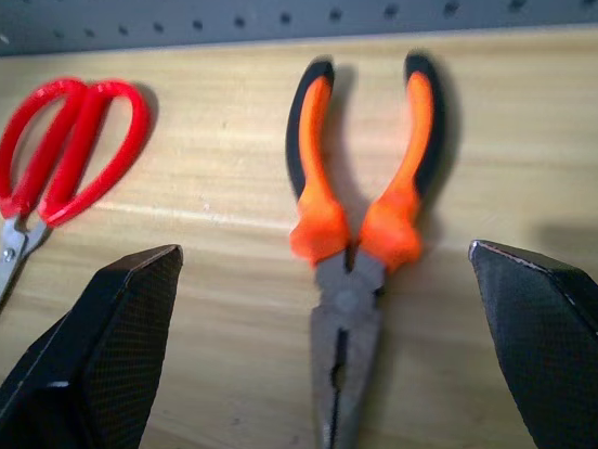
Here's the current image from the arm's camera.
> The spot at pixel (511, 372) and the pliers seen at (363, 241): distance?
About 6.5 cm
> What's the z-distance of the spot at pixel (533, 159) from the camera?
About 14.9 cm
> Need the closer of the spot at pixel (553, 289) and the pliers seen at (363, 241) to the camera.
The spot at pixel (553, 289)
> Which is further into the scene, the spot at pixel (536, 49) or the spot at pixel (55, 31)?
The spot at pixel (55, 31)
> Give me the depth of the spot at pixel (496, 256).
About 9.4 cm
